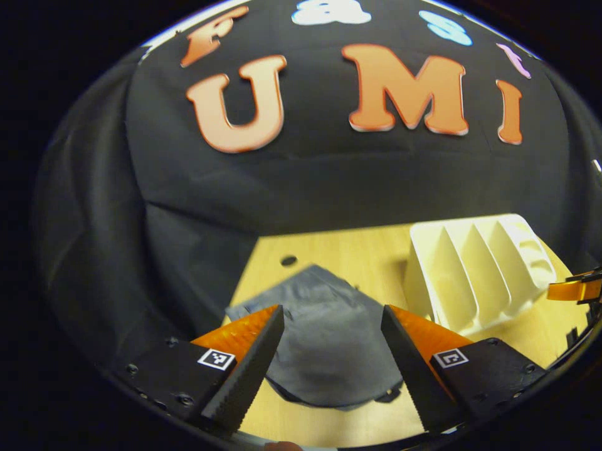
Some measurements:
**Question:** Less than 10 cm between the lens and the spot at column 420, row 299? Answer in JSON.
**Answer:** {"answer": false}

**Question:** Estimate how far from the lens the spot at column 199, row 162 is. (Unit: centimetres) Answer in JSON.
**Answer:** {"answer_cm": 59.1}

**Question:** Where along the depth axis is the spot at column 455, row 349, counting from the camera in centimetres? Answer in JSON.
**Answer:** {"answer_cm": 5.6}

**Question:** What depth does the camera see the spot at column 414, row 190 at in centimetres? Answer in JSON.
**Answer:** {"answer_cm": 55.8}

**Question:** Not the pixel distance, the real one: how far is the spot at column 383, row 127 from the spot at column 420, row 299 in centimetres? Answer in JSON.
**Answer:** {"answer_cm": 48.4}

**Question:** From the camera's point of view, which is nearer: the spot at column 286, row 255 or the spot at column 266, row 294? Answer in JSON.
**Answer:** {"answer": "spot at column 266, row 294"}

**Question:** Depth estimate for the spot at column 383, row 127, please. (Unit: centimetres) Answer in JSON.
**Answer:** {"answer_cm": 44.4}

